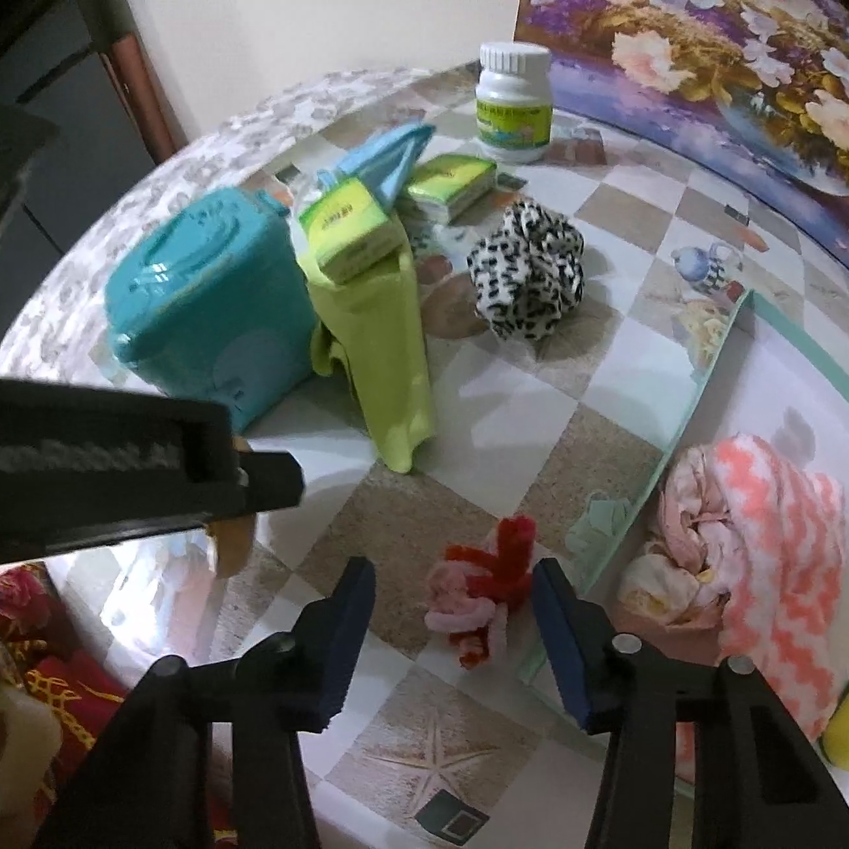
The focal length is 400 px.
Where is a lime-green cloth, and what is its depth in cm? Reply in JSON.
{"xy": [368, 331], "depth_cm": 19.1}
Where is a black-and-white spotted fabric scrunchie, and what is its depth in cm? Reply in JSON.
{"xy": [527, 272], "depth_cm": 15.4}
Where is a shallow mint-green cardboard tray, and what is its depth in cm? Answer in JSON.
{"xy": [752, 302], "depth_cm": 16.8}
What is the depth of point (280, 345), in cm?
15.6
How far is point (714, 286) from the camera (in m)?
0.204
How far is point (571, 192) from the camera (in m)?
0.239
